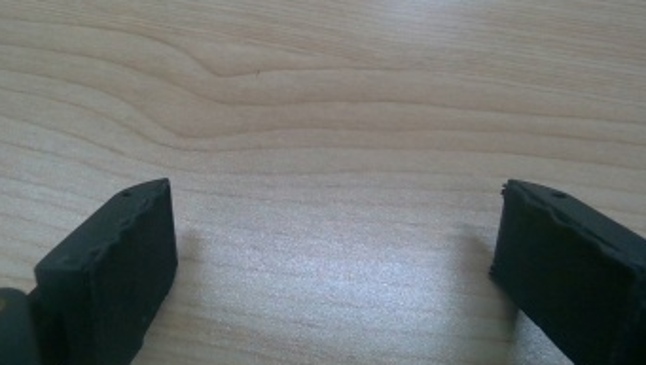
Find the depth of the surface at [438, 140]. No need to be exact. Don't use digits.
Twelve centimetres.
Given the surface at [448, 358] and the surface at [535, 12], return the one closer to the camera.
The surface at [448, 358].
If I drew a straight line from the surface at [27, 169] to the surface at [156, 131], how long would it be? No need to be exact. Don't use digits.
Four centimetres.
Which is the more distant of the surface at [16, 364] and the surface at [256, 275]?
The surface at [256, 275].
